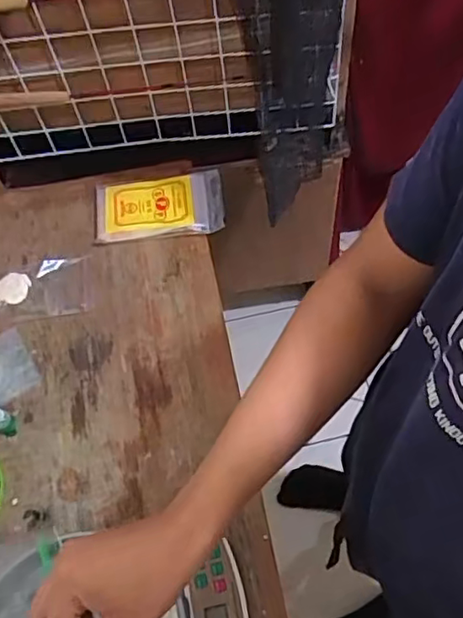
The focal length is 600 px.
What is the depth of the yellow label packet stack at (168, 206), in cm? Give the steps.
Endpoints: (95, 218), (224, 201)
Actual span: about 20.2 cm
Span in the image = sqrt((224 - 95)^2 + (218 - 201)^2) = 130 px
Distance = focal length * actual span / span in the image = 600 * 20.2 / 130 = 93.2 cm
